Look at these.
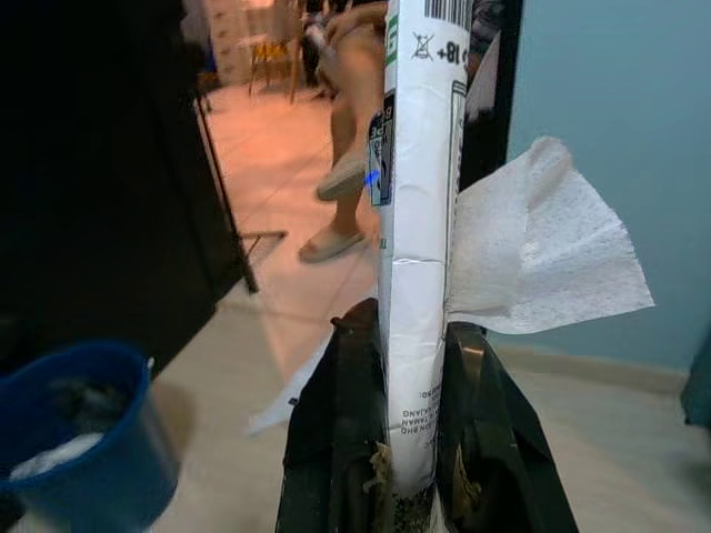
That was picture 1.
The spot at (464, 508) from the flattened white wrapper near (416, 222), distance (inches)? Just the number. 1.6
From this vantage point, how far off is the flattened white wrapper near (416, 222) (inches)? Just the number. 2.7
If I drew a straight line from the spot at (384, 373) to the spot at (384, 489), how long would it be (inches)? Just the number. 0.7
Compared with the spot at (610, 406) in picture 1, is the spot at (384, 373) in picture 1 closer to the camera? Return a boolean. true
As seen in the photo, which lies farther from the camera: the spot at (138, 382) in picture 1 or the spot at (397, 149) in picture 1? spot at (138, 382) in picture 1
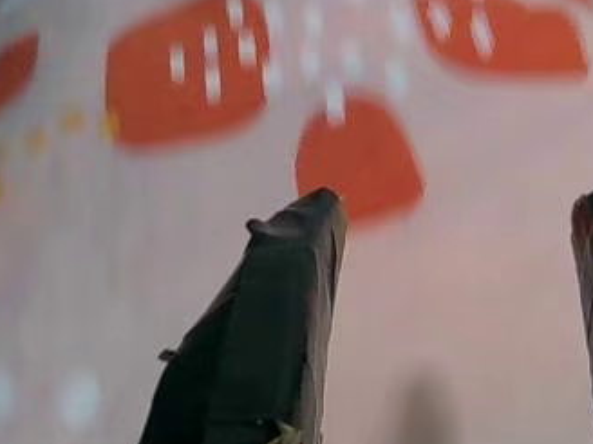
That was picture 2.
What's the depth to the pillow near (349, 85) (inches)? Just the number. 9.3
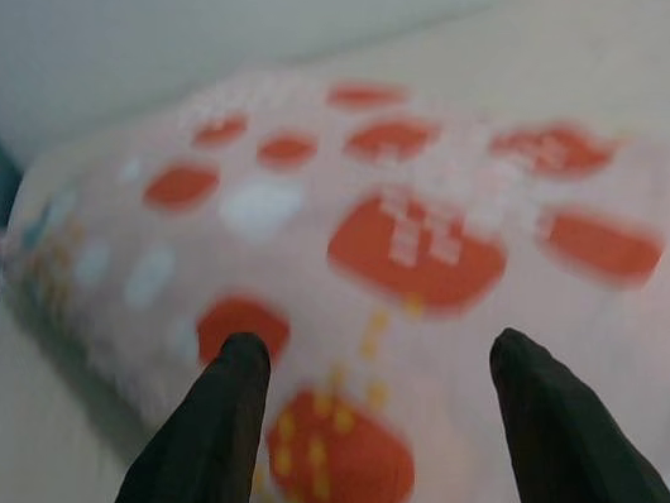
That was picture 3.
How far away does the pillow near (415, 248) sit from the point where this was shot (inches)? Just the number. 9.9
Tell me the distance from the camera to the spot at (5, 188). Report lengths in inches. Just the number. 28.1
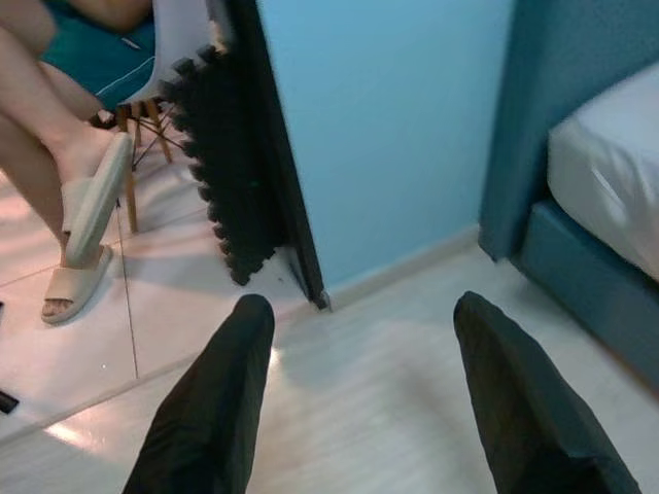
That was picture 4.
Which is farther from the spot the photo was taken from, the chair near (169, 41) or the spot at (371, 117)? chair near (169, 41)
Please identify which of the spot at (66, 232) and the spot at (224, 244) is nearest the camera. spot at (66, 232)
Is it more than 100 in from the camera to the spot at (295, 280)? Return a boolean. false
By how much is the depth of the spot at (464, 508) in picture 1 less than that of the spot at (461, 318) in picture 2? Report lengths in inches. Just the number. 4.5
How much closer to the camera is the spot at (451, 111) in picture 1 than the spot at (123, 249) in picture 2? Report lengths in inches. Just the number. 5.8
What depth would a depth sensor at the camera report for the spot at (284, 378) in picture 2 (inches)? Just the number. 2.8
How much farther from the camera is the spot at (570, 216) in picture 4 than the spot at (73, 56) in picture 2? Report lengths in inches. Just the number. 18.0
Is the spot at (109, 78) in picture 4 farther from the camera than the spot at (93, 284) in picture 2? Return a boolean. true
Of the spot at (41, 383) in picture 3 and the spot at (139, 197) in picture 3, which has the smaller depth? spot at (139, 197) in picture 3
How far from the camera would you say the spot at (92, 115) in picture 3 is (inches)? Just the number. 31.7
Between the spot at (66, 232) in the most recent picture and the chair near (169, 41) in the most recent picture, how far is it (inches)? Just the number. 16.9
